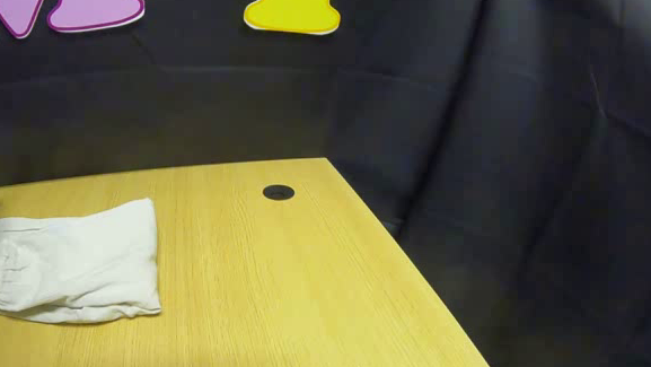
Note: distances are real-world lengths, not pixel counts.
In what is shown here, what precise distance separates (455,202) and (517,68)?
0.335 metres

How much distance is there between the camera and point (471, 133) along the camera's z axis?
669 millimetres

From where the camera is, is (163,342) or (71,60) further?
(71,60)

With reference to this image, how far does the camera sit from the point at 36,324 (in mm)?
282

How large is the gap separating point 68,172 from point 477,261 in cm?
85.5

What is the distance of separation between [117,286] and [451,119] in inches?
26.43

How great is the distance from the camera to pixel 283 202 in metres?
0.597

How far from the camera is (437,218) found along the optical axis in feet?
2.445

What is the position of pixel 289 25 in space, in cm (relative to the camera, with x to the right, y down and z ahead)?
(-4.8, -29.8, 54.3)

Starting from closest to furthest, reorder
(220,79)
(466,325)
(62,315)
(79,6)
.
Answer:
(62,315) → (79,6) → (220,79) → (466,325)

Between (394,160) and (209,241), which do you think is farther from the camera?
(394,160)

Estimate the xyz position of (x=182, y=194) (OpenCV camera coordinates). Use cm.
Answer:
(-24.2, 1.8, 57.7)

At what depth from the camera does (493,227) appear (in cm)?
67.0

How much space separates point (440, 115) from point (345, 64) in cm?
22.6

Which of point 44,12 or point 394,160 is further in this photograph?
point 394,160

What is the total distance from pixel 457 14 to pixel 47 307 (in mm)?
842

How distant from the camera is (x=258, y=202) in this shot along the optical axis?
587 millimetres

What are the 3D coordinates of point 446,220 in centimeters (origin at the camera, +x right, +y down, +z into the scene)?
(25.8, 8.3, 73.3)

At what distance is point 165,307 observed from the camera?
35.6 centimetres

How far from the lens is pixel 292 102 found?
651 millimetres

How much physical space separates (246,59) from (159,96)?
163 millimetres

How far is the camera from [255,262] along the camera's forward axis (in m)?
0.451

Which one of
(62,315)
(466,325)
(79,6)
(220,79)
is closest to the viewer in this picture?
(62,315)
